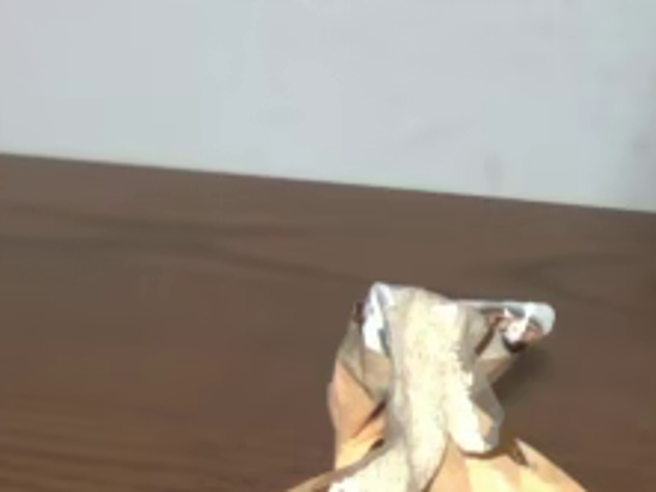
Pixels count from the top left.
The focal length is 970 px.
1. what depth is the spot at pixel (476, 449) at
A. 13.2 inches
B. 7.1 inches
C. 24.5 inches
A
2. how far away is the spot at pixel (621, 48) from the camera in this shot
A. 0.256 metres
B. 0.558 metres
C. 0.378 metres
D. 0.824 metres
B
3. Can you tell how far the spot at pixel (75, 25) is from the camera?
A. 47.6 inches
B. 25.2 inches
B
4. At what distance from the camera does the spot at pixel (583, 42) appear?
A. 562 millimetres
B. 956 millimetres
A
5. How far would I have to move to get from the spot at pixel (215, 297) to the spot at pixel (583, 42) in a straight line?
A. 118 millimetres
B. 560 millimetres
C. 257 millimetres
C
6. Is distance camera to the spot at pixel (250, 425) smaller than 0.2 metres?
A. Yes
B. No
B
